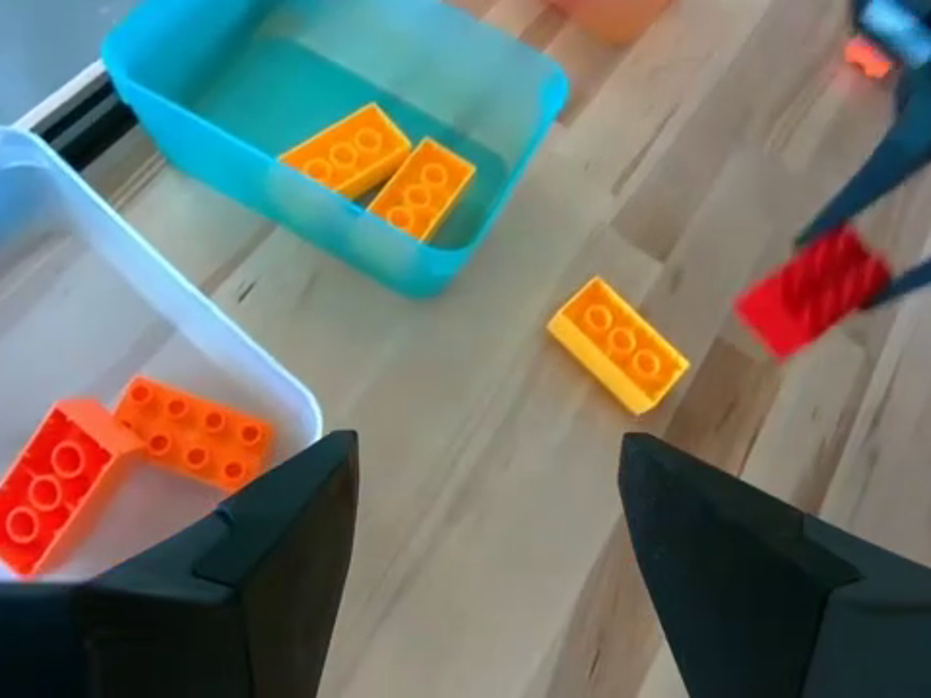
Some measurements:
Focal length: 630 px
Would pushing the yellow block at pixel (353, 154) away from the yellow-orange block at pixel (600, 328) send it rightward in this image? -> No
If the robot shifts sideways to the camera's left, does it go away from or toward the teal bin at pixel (241, 74)? -> Toward
Would choosing the yellow-orange block at pixel (600, 328) be an error if the request was for whichever of the yellow-orange block at pixel (600, 328) and the yellow block at pixel (353, 154) is further left in the image? -> Yes
To drag the teal bin at pixel (241, 74) away from the centre of the photo, which way should it be pulled, right or left? -> Left
